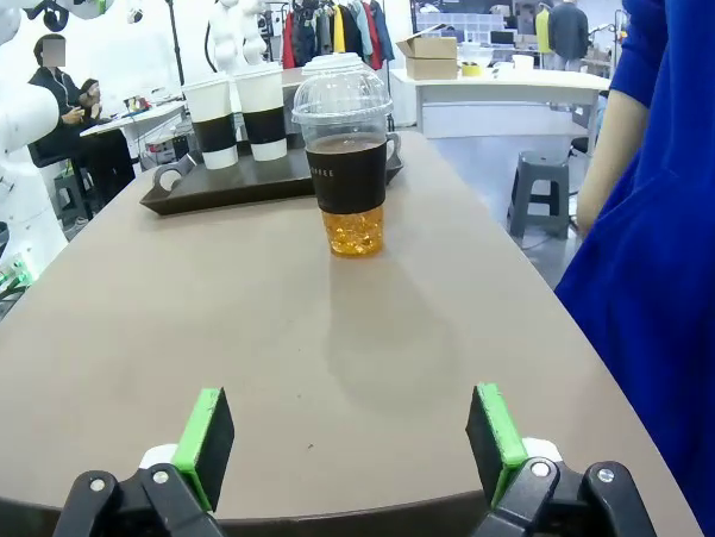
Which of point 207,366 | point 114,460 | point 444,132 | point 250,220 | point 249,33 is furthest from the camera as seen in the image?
point 444,132

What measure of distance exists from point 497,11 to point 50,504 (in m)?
6.199

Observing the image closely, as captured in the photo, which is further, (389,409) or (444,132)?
(444,132)

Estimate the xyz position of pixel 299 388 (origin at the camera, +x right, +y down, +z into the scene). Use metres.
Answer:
(-0.039, 0.081, 0.283)

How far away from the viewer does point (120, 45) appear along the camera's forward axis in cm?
211.2

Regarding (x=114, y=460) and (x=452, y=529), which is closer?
(x=452, y=529)

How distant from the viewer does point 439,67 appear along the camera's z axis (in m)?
1.611

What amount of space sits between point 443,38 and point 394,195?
132.4 centimetres

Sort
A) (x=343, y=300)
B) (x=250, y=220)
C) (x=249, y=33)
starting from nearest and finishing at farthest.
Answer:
(x=343, y=300)
(x=250, y=220)
(x=249, y=33)

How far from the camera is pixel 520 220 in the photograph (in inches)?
87.36

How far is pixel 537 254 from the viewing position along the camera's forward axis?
208.9 centimetres

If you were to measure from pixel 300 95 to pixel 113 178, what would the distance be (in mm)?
2757

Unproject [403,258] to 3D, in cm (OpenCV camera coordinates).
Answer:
(4.5, -0.9, 42.1)

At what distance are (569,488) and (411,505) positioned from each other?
0.104 metres

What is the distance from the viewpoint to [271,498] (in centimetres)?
21.0

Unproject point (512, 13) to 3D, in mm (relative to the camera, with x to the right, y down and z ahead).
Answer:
(2094, -3459, 4885)

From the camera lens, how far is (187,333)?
0.345 metres

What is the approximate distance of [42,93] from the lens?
25.19 inches

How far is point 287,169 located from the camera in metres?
0.693

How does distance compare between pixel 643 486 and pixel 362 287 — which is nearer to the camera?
pixel 643 486

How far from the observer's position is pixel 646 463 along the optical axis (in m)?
0.195

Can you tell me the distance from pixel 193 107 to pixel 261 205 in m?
0.265

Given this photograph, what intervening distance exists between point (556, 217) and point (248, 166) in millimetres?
1941
